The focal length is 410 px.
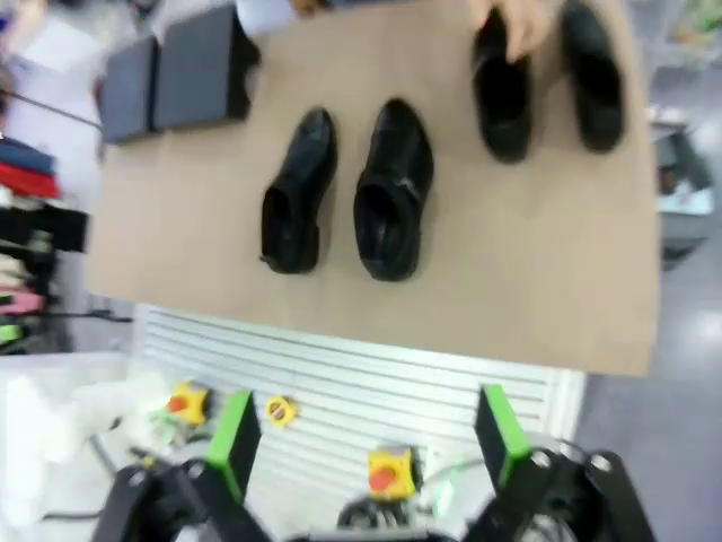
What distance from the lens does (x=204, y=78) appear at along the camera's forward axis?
66.7 centimetres

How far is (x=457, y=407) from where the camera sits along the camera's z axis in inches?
26.41

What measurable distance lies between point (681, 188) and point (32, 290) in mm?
2348

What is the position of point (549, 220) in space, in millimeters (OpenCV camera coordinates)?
(254, -79, 508)

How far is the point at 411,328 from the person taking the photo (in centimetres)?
57.5

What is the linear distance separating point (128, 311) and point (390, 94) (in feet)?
7.016

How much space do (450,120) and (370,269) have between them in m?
0.259

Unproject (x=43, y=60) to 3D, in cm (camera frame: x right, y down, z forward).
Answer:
(-274.1, -189.7, 239.2)

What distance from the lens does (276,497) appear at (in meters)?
0.808

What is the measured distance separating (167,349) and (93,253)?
31.8 cm

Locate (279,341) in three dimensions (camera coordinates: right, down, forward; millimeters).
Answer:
(-165, 125, 819)

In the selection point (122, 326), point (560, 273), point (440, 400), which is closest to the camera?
point (560, 273)

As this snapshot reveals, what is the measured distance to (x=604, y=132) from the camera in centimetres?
42.3

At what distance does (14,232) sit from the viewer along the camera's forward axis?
4.203 feet

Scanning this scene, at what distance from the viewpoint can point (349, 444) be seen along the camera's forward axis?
0.747 meters

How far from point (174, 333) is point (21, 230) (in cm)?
111.7

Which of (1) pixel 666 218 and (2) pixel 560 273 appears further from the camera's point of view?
(1) pixel 666 218

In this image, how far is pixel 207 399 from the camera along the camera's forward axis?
2.909 feet

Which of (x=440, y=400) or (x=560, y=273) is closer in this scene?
(x=560, y=273)

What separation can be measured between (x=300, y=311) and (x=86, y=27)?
3.198 metres

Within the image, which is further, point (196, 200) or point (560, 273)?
point (196, 200)

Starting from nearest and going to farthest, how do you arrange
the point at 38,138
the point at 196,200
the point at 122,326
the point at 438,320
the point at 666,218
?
the point at 438,320
the point at 196,200
the point at 666,218
the point at 122,326
the point at 38,138

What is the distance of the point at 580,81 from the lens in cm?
43.6
